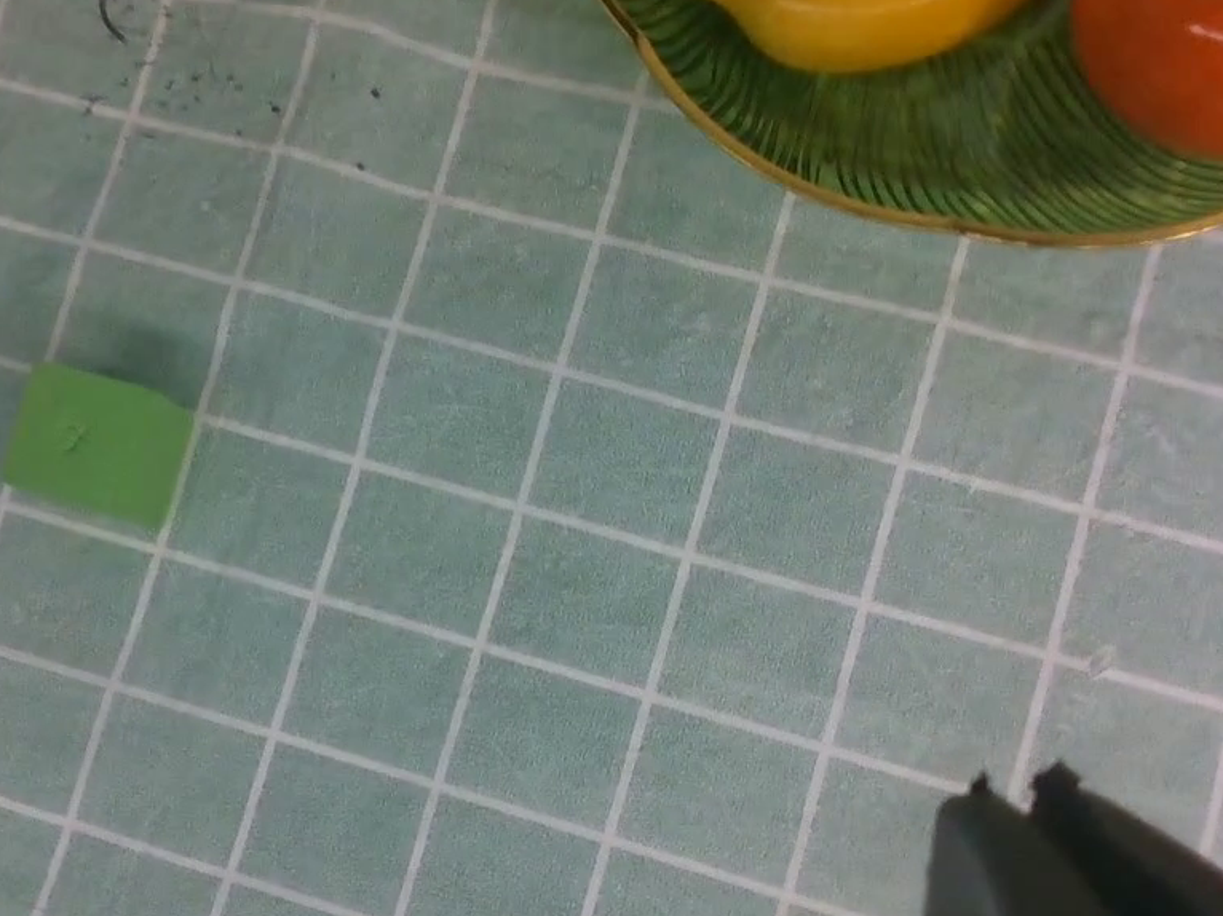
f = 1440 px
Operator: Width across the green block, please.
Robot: My estimate is 1.9 inches.
